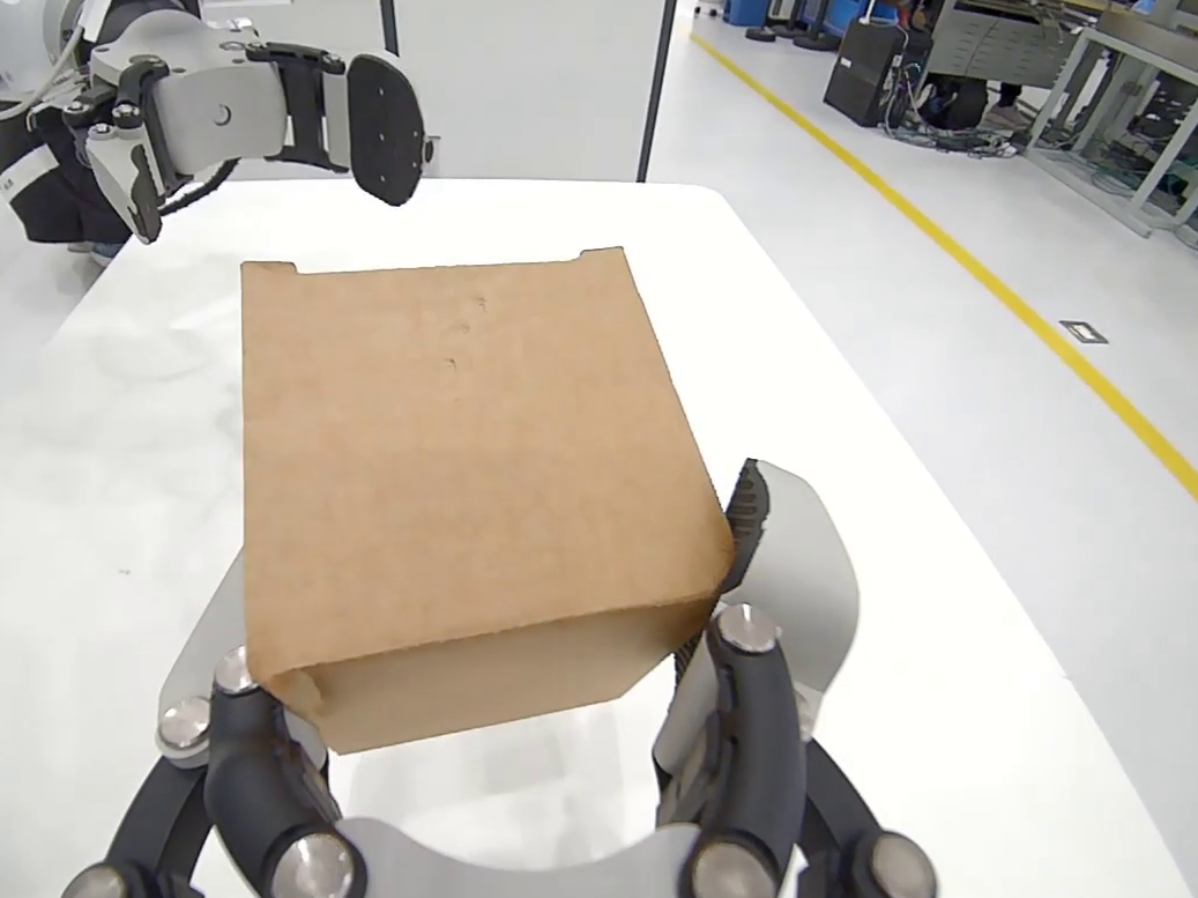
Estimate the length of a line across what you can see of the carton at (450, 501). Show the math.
Physical size ≈ 7.7 cm
Endpoints: (244, 509), (714, 491)
Size in pixels = √((714 − 244)² + (509 − 491)²) = 470 px
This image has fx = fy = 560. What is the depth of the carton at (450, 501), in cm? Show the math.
Depth = focal length × physical size / size in pixels = 560 × 7.7 / 470 = 9.2 cm
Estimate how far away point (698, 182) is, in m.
2.208
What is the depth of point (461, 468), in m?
0.092
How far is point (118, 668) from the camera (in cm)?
24.9
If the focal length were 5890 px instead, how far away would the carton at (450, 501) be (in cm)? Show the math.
Depth = focal length × physical size / size in pixels = 5890 × 7.7 / 470 = 96.5 cm
